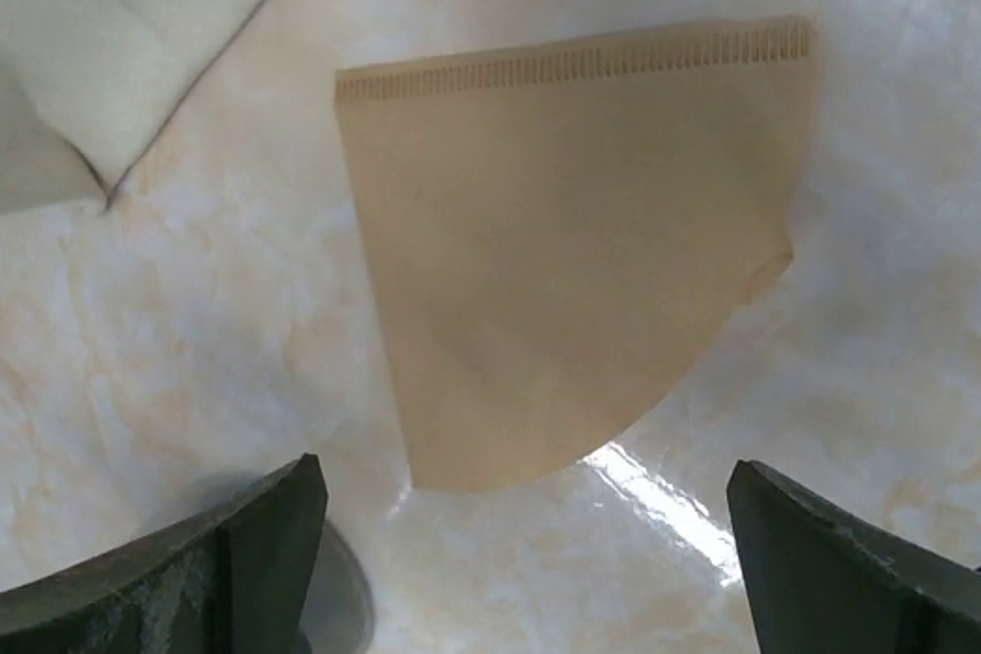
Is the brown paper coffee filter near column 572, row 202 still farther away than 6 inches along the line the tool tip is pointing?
nope
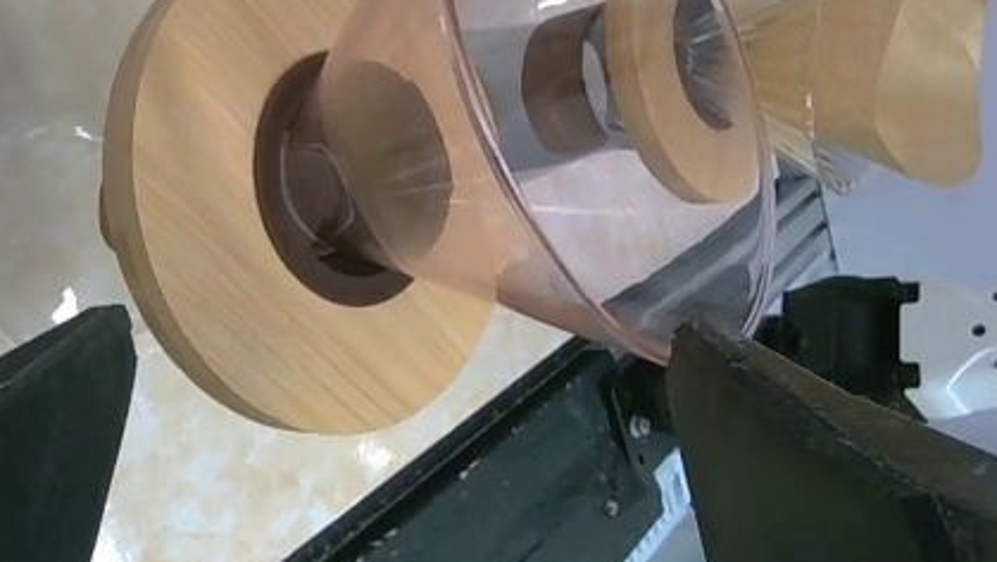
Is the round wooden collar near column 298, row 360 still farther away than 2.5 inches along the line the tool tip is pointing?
nope
